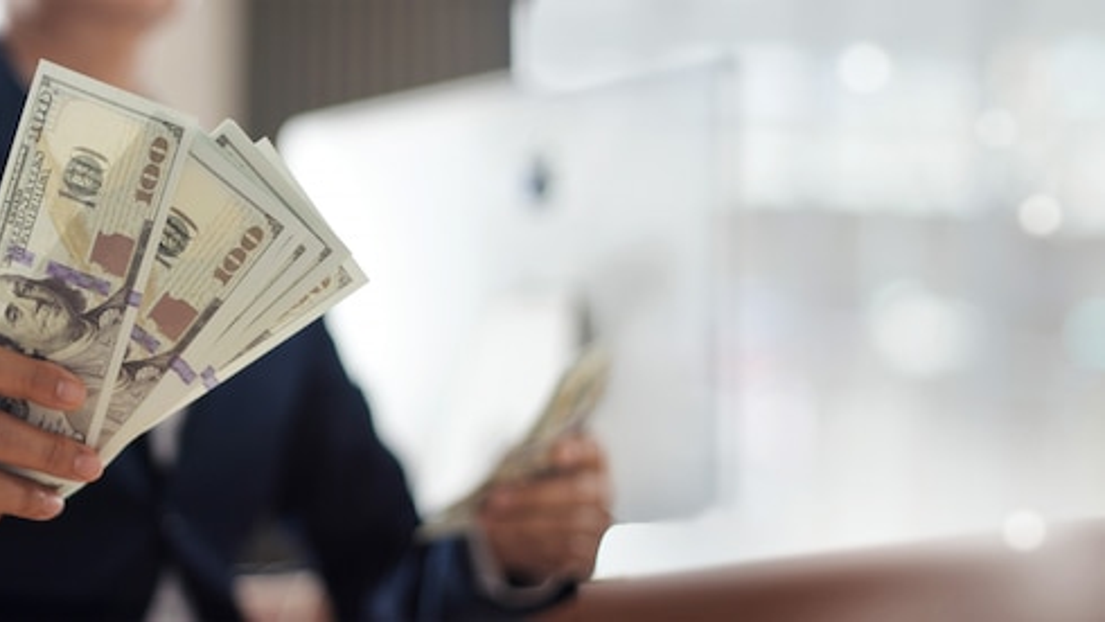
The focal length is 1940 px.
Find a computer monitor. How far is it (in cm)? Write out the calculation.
Position in the image: (535, 269)
Edges: (337, 107), (720, 436)
Size in pixels = √((720 − 337)² + (436 − 107)²) = 505 px
Actual size ≈ 42.0 cm
Depth = focal length × actual size ÷ size in pixels = 1940 × 42.0 ÷ 505 = 161.3 cm
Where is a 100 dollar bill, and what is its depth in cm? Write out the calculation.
Position in the image: (75, 235)
Edges: (39, 424), (102, 86)
Size in pixels = √((102 − 39)² + (424 − 86)²) = 344 px
Actual size ≈ 13.4 cm
Depth = focal length × actual size ÷ size in pixels = 1940 × 13.4 ÷ 344 = 75.6 cm
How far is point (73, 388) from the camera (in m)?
0.74
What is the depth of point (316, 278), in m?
0.79
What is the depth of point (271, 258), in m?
0.78
